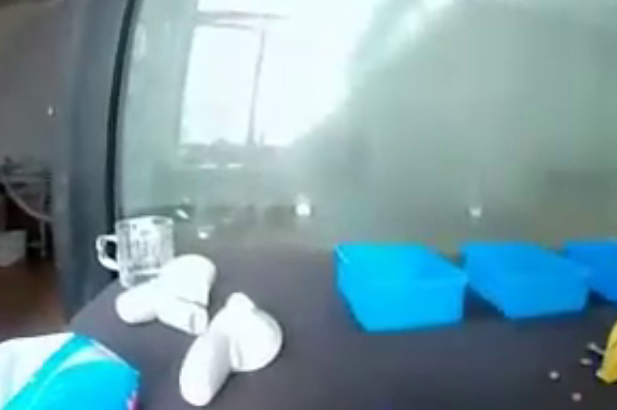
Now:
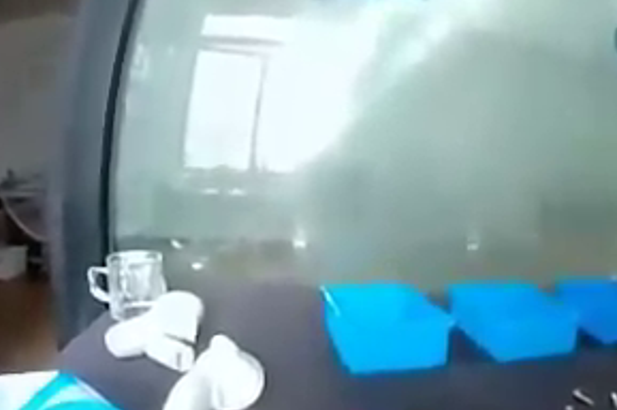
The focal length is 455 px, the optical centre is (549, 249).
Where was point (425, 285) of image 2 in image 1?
[438, 244]
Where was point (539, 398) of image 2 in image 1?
[551, 354]
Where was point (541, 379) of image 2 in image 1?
[553, 335]
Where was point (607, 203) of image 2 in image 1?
[610, 170]
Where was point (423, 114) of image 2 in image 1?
[429, 80]
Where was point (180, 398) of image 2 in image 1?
[198, 357]
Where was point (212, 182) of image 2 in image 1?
[210, 157]
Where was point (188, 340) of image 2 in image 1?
[201, 303]
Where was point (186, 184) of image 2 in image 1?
[184, 160]
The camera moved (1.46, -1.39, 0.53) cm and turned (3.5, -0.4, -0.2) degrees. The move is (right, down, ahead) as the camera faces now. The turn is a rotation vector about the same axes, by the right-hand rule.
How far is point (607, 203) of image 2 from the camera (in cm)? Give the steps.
In image 1: (610, 170)
Lens distortion: small
Corrected for the turn = (610, 170) rotated by (-3.5, 0.4, 0.2) degrees = (613, 199)
Disparity in x = 613 - 607 = 6 px, too small to triangulate
Estimated depth: about 94.6 cm
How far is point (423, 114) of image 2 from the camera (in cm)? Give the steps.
In image 1: (429, 80)
Lens distortion: too large to triangulate
Estimated depth: about 71.3 cm
